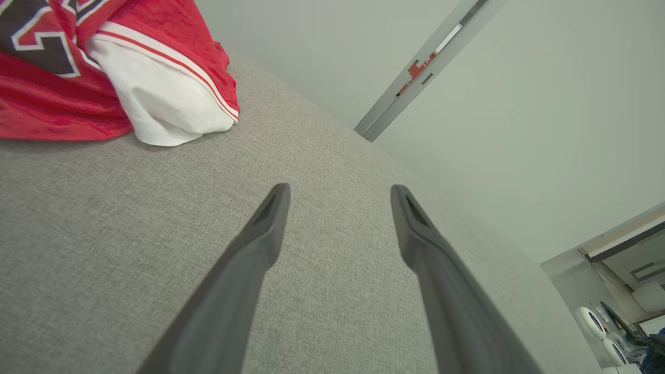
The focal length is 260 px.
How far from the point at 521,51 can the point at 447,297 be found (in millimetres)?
793

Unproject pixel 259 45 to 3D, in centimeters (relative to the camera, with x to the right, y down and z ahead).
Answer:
(-19.1, -35.2, 66.6)

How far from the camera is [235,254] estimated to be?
70mm

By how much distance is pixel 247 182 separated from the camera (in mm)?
234

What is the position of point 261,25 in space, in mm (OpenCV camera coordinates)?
(-178, -390, 638)

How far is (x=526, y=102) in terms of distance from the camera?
688mm

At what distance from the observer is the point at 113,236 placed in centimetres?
15.2

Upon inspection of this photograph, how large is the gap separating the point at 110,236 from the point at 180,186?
0.057m

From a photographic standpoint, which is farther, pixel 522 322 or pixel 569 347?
pixel 569 347

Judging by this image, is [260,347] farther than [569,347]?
No

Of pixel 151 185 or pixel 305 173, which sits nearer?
pixel 151 185

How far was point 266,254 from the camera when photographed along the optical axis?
7.9cm

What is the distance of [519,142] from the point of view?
29.96 inches

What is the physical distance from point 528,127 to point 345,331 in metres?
0.823

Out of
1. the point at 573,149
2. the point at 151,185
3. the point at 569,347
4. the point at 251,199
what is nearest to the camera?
the point at 151,185

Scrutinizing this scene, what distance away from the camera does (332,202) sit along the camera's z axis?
282 millimetres

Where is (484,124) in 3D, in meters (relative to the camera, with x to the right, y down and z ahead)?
(0.451, -0.157, 0.739)

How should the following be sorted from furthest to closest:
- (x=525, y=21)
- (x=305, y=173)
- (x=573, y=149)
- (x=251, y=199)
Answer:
(x=573, y=149)
(x=525, y=21)
(x=305, y=173)
(x=251, y=199)

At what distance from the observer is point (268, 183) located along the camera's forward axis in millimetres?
247

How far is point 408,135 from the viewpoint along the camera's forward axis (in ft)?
2.575

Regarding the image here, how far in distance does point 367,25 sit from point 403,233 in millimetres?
664

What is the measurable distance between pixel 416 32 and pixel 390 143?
1.026 feet

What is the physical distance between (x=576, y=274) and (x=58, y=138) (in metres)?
4.441
